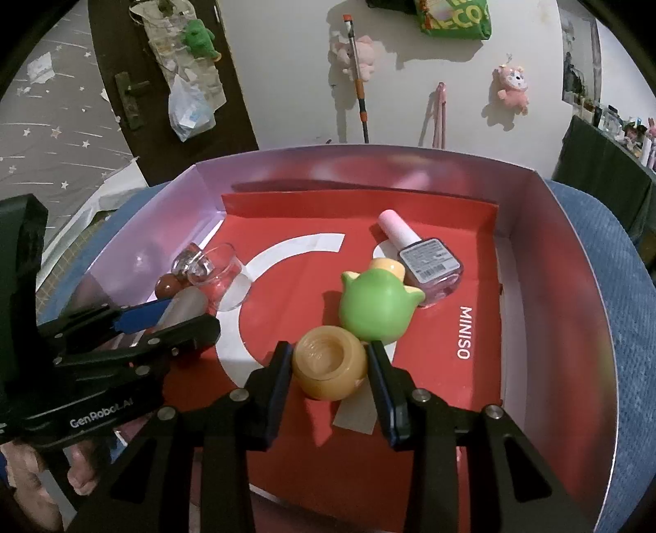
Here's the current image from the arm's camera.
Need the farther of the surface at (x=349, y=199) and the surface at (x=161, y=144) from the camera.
the surface at (x=161, y=144)
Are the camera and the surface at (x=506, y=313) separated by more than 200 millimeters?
nope
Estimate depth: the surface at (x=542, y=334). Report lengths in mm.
99 millimeters
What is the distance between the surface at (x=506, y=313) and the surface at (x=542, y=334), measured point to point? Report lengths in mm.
32 millimeters
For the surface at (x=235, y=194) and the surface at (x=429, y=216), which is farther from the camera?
the surface at (x=235, y=194)
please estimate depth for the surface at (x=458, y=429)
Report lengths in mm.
63 millimeters
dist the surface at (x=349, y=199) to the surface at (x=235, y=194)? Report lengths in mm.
117 millimeters
